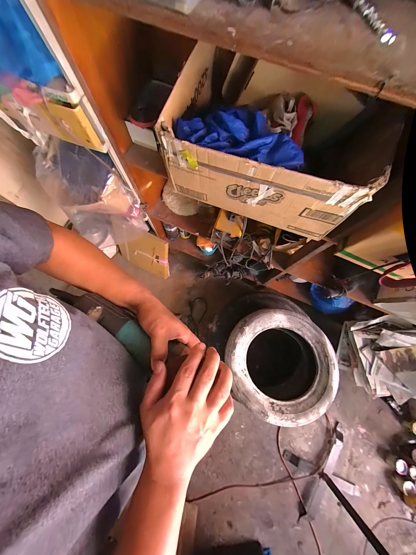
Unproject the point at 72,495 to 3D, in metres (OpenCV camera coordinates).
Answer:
(-0.126, 0.202, 0.176)

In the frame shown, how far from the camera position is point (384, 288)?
810mm

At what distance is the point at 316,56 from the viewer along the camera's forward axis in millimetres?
278

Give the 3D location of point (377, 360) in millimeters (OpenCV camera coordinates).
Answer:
(899, 440, 1008)

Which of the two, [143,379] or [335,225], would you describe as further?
[335,225]

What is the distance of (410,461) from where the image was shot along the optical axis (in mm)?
1116

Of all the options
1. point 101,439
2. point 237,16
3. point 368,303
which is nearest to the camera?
point 101,439

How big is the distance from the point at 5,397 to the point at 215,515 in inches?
65.21

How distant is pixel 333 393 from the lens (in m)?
0.872

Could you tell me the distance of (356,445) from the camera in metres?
1.187

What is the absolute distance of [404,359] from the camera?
0.973m

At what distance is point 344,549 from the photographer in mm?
1059

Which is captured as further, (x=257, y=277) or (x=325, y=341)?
(x=257, y=277)

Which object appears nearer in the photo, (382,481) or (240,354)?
(240,354)

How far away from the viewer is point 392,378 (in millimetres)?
985

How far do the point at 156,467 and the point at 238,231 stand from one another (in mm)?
704

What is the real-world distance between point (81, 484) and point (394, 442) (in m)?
1.840

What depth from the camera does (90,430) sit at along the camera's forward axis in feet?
0.721

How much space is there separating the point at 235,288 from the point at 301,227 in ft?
2.840

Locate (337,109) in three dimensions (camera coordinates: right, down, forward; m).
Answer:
(0.300, -0.388, 0.441)

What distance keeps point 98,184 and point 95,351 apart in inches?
30.52

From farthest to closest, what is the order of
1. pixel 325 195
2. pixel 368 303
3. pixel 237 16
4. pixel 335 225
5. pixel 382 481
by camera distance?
pixel 382 481
pixel 368 303
pixel 335 225
pixel 325 195
pixel 237 16

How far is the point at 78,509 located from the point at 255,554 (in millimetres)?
1584
